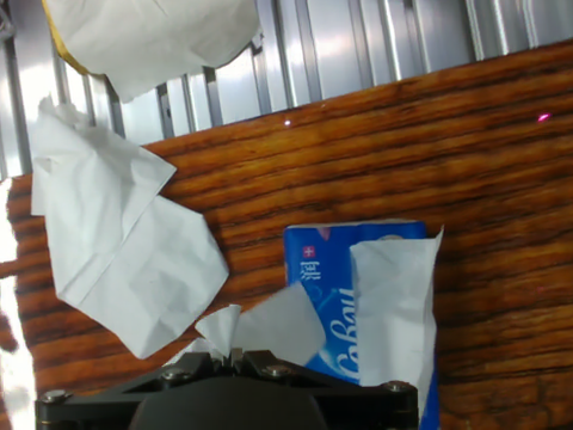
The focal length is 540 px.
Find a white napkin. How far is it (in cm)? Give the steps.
Position in the image: (135, 257)
Edge pixels: (34, 170), (209, 302)
Size in the image = √((209 - 34)² + (302 - 170)²) = 219 px
True size ≈ 17.2 cm
Depth = focal length × true size / size in the image = 540 × 17.2 / 219 = 42.4 cm
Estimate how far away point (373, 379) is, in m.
0.345
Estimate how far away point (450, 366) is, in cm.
39.6
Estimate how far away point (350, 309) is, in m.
0.357
